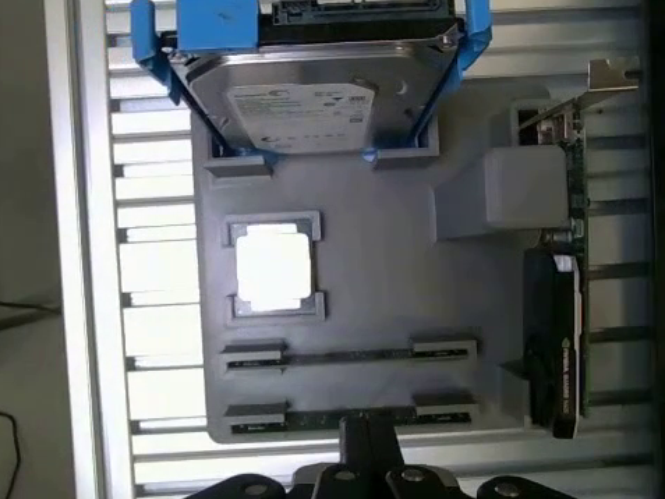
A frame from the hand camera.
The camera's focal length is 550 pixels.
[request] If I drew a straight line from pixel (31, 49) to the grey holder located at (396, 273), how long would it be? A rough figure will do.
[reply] about 1.18 metres
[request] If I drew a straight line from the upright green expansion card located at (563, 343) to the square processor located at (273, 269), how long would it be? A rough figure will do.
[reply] about 0.16 metres
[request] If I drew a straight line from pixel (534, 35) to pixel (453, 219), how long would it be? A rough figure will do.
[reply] about 0.15 metres
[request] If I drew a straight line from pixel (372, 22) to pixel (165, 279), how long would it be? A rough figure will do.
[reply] about 0.21 metres
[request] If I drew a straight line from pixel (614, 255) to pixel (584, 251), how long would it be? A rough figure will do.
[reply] about 0.10 metres
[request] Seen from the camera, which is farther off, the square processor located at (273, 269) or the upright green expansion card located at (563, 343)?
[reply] the square processor
